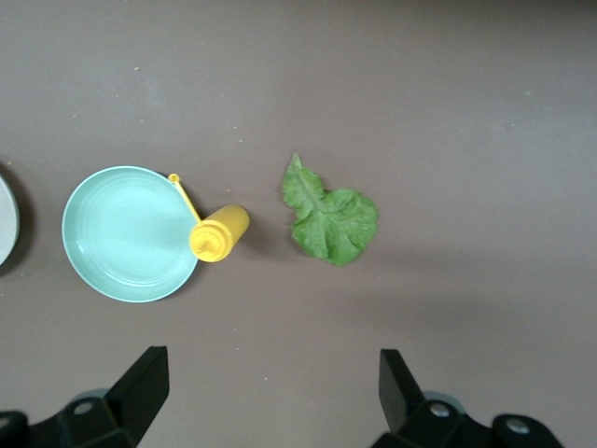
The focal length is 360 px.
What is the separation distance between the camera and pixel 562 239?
1.764 feet

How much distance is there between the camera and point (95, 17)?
0.486 m

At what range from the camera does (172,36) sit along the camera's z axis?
0.490 metres

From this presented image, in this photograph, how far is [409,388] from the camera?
0.116 meters

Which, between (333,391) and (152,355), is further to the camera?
(333,391)

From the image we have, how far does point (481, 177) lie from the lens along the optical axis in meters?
0.522

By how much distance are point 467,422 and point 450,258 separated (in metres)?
0.474

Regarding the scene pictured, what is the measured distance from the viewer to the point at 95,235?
527 millimetres

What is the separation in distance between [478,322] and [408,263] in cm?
15.1

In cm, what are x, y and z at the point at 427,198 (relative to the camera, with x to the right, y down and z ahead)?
(18.6, -4.0, 52.8)

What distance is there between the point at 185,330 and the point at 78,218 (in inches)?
8.97

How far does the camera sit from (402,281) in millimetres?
549

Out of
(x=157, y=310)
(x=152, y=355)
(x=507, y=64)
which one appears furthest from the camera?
(x=157, y=310)

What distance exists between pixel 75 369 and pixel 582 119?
33.73 inches

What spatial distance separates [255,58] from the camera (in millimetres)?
494

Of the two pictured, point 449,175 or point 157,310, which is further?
point 157,310

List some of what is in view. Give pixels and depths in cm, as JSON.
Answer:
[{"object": "lettuce", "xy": [332, 222], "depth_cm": 52.0}]

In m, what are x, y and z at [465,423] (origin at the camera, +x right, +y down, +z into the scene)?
(0.047, 0.056, 0.101)
